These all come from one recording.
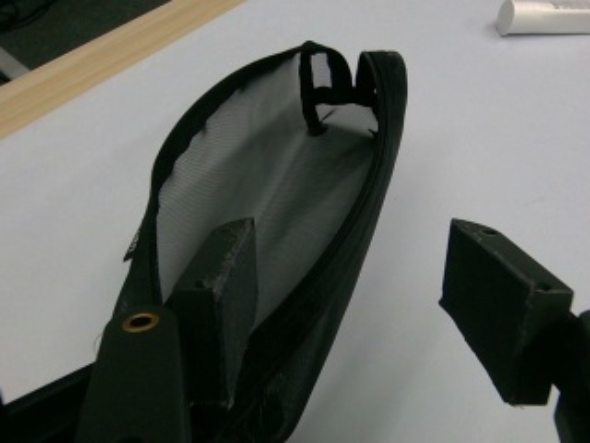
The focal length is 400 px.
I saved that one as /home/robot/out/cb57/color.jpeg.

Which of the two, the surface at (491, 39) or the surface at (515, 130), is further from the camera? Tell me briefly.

The surface at (491, 39) lies farther out.

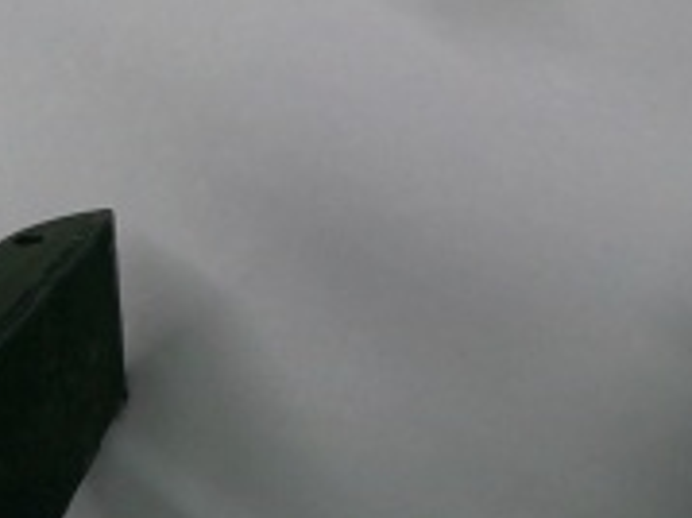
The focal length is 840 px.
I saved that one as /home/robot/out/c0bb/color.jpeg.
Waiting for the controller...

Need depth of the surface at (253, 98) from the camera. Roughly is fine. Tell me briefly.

5 inches or so.

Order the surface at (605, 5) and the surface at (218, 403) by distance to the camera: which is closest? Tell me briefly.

It's the surface at (218, 403).

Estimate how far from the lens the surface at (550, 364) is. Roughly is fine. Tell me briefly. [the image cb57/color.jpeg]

It's 3 inches away.

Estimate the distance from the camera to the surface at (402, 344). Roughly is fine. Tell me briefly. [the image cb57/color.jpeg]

Roughly 7 inches.

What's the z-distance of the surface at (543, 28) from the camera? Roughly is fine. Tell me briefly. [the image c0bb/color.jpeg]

Looks like 5 inches.

